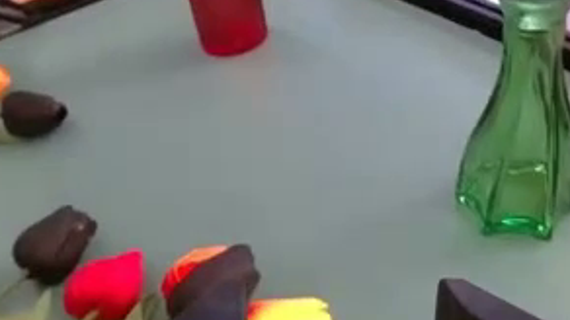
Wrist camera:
**Question:** How far away does the red flower seen at x=102, y=291 sit from the point where this was shot? Roughly is fine. Tell me briefly.
**Answer:** Close to 12 inches.

**Question:** Give the depth of the black tulip seen at x=51, y=244 relative to the camera. Roughly is fine. Tell me briefly.
**Answer:** About 13 inches from the camera.

**Question:** Determine whether the black tulip seen at x=51, y=244 is wider than 0.7 inches.
**Answer:** Yes

